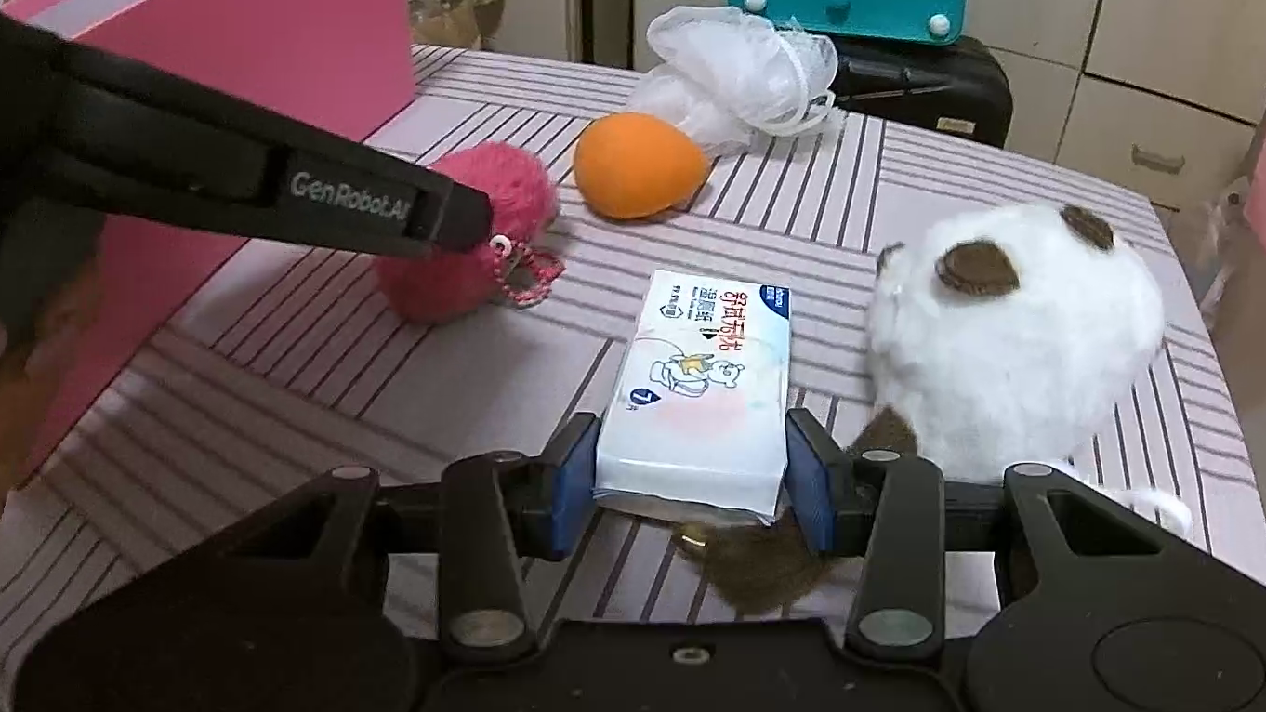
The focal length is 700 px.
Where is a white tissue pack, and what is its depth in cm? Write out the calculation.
Pixel: (702, 373)
Edges: (618, 377), (787, 409)
Size in the image = √((787 − 618)² + (409 − 377)²) = 172 px
True size ≈ 3.7 cm
Depth = focal length × true size / size in the image = 700 × 3.7 / 172 = 15.1 cm
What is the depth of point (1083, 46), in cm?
86.4
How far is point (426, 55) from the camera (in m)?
0.395
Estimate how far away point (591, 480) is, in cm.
12.9
